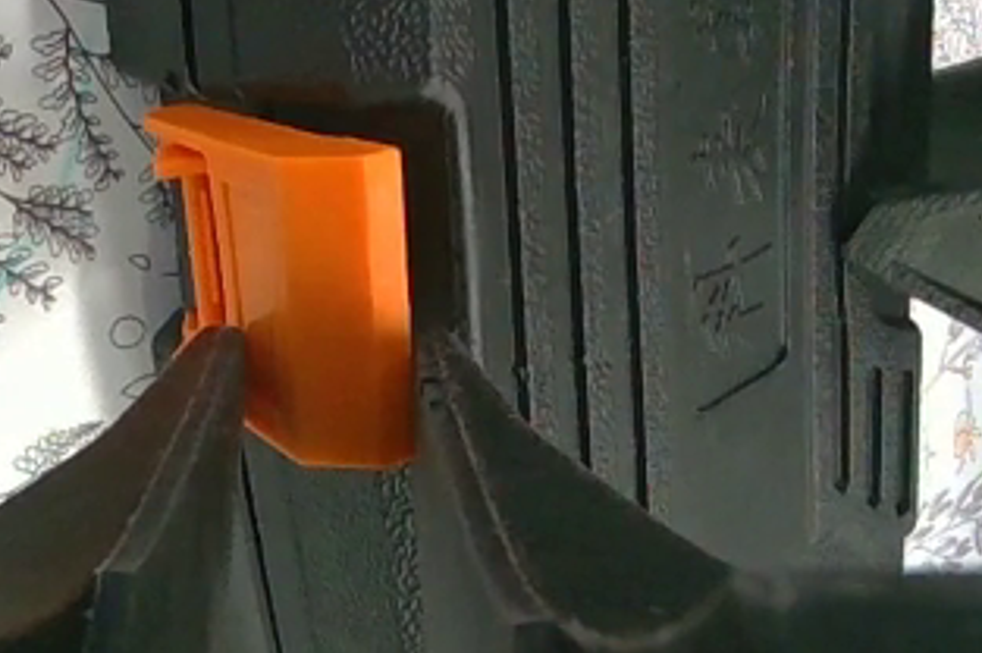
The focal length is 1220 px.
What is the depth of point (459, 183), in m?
0.148
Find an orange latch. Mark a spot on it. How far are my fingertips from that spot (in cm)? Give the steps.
Where the fingertips would meet: at (322, 351), depth ~ 14.9 cm
Orange latch: at (293, 215), depth ~ 13.5 cm
Ahead = object depth - fingertip depth = 13.5 - 14.9 = -1.4 cm
Right of the fingertips ~ -0.3 cm
Down from the fingertips ~ -1.7 cm
Distance = sqrt(ahead**2 + right**2 + down**2) = sqrt((-1.4)**2 + (-0.3)**2 + (-1.7)**2) = 2.2 cm
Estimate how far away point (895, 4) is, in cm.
20.9
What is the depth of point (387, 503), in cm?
15.9
